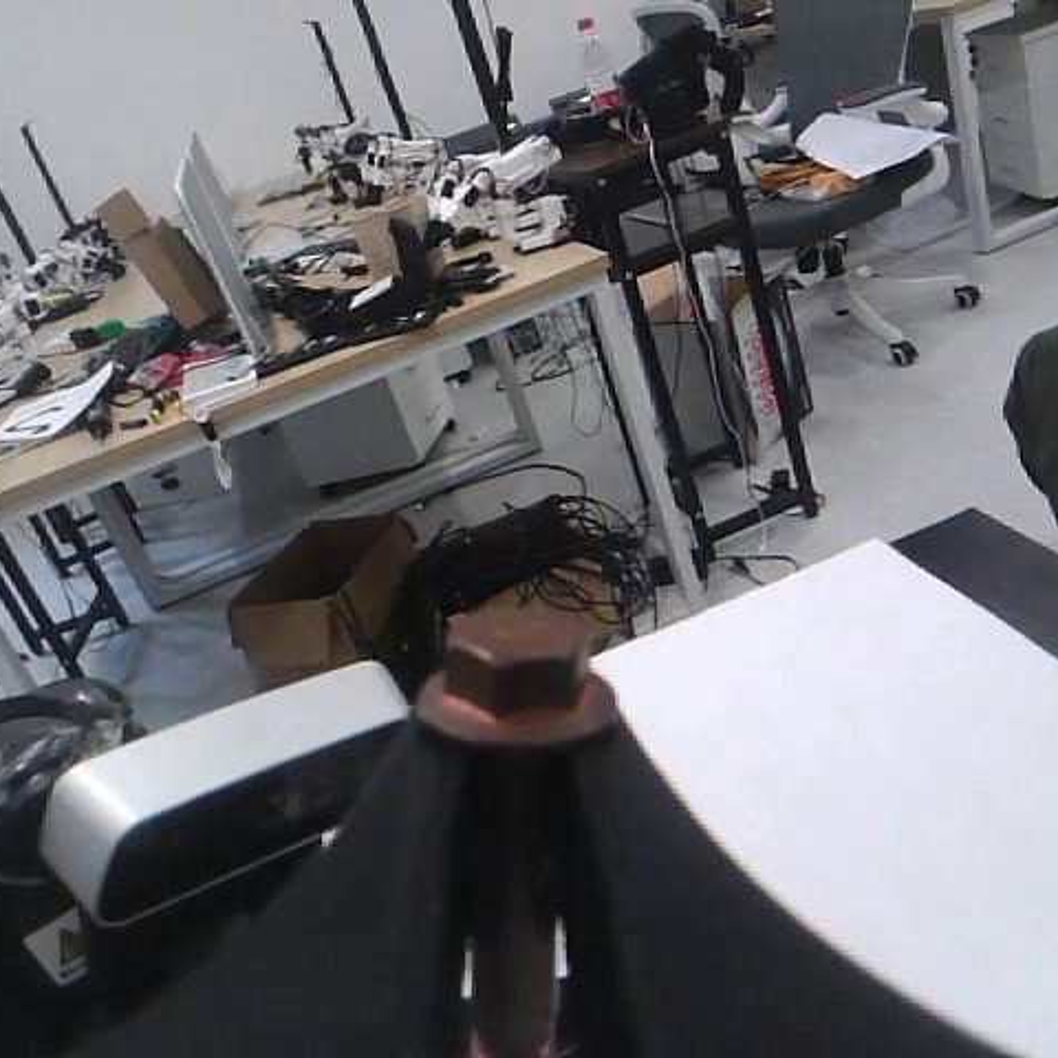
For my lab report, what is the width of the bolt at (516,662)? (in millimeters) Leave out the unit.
14
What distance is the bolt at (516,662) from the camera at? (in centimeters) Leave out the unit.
10.0
